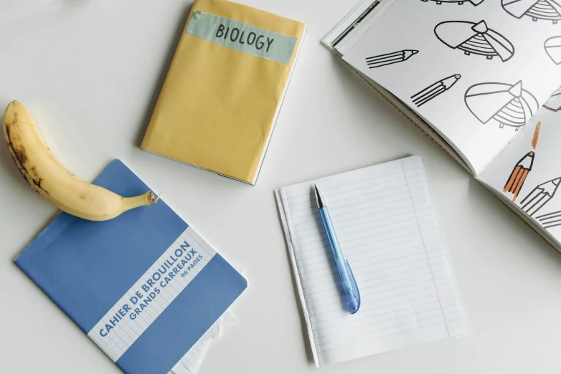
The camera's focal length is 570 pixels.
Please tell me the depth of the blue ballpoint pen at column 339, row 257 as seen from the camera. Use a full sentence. Along the camera's viewing axis, the blue ballpoint pen at column 339, row 257 is 616mm out.
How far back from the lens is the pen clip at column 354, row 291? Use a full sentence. In camera coordinates, the pen clip at column 354, row 291 has a depth of 616mm.
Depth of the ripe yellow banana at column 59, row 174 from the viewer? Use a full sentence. In this image, the depth of the ripe yellow banana at column 59, row 174 is roughly 611mm.
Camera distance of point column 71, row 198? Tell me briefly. Point column 71, row 198 appears at a camera distance of 604mm.
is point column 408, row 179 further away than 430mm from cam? yep
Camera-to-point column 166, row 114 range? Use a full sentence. In camera coordinates, point column 166, row 114 has a depth of 623mm.
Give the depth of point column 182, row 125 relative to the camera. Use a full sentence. Looking through the camera, point column 182, row 125 is about 620mm away.
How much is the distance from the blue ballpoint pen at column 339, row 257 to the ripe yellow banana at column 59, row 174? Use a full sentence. Measured point to point, the blue ballpoint pen at column 339, row 257 and the ripe yellow banana at column 59, row 174 are 314mm apart.
